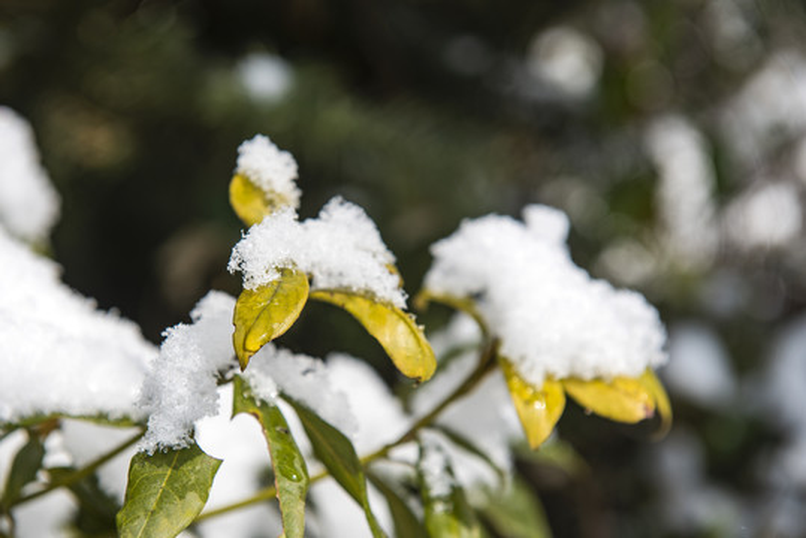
camera depth of the plant stem at (400, 441) ... 28.9cm
